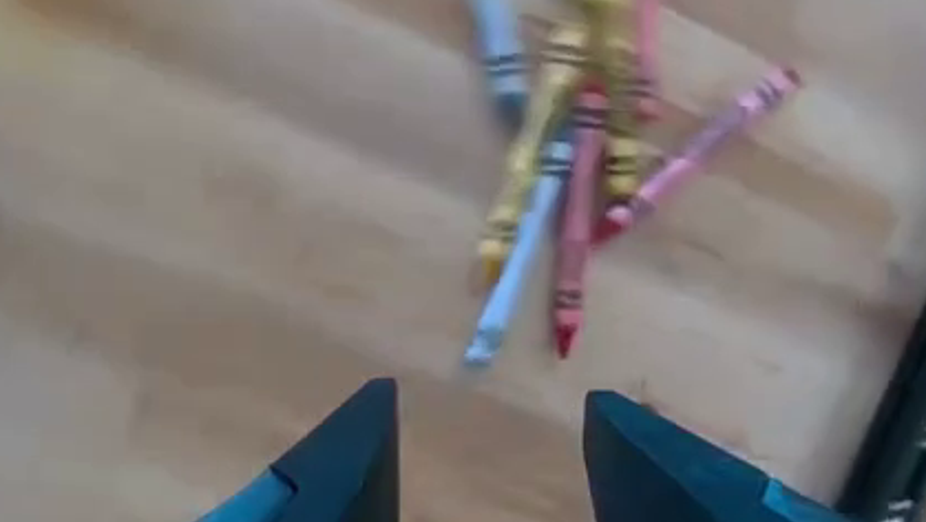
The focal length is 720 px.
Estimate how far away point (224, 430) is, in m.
0.242
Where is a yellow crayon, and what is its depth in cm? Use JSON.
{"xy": [564, 56], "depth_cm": 23.7}
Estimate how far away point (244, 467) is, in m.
0.245
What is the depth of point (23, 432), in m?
0.232
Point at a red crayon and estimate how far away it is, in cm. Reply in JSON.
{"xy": [573, 246], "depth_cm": 24.5}
